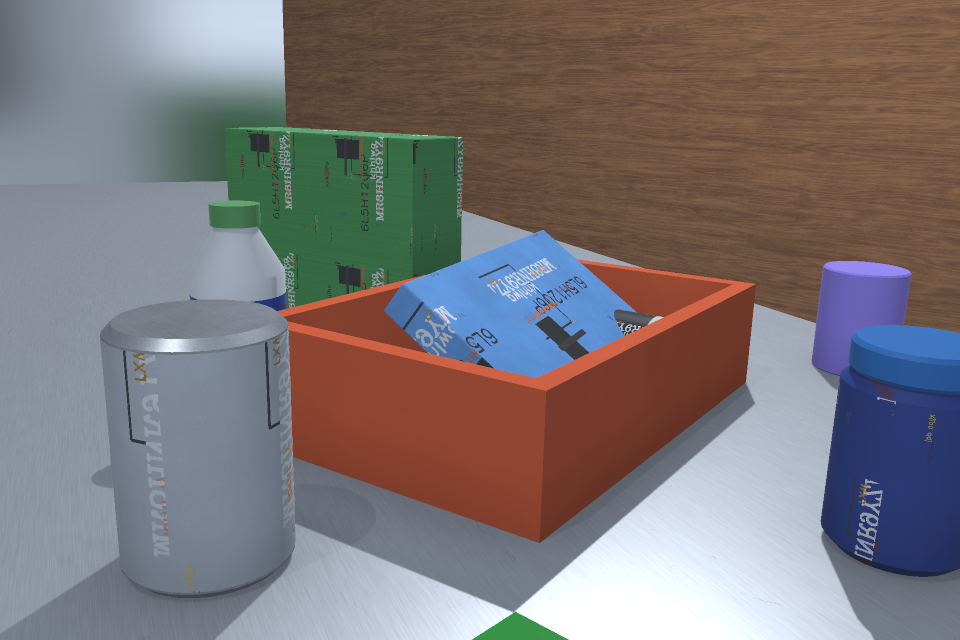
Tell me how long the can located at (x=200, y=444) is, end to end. Approx. 12.4 centimetres.
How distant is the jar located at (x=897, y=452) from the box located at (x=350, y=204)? Approx. 43.4 centimetres.
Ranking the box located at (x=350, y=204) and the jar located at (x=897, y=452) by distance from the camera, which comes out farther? The box.
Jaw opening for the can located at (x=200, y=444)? Approx. 7.1 centimetres.
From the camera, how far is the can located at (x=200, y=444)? Approx. 33.4 centimetres.
